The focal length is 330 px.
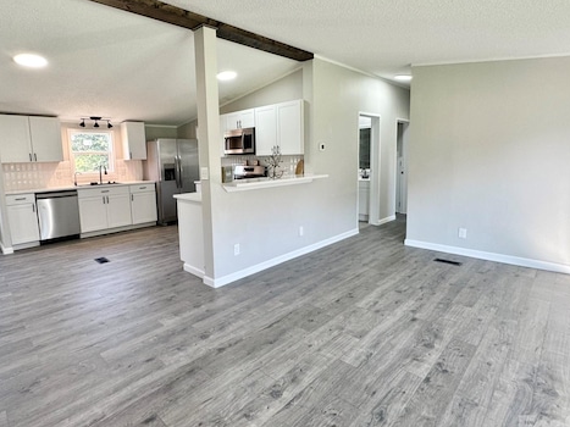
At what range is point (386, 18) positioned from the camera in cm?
304

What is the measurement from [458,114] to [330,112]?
64.7 inches

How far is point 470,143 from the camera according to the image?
14.7ft

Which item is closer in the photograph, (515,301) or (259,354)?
(259,354)

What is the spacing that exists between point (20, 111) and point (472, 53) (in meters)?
6.41

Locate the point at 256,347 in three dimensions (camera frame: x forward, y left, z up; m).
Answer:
(2.50, 0.23, -0.98)

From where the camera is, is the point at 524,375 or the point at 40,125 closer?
the point at 524,375

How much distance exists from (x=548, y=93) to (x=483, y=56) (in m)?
0.80

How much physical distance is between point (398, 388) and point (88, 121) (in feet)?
20.8

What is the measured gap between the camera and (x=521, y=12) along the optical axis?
286 cm

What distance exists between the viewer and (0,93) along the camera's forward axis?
12.9 ft

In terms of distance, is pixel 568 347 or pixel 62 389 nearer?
pixel 62 389

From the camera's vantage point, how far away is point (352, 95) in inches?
207

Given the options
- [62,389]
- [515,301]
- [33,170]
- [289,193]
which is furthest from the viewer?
[33,170]

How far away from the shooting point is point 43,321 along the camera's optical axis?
109 inches

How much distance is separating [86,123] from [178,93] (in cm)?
214

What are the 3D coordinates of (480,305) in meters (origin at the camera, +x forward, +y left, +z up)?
(3.25, -1.74, -0.82)

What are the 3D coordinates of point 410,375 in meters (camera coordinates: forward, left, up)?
(2.26, -0.78, -1.02)

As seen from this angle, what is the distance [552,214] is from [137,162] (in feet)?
22.6

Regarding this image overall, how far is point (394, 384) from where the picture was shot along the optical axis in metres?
2.17

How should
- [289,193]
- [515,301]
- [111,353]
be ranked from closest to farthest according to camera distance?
[111,353] → [515,301] → [289,193]

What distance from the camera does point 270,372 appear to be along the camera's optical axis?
2.23m

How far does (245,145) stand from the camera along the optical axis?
523cm
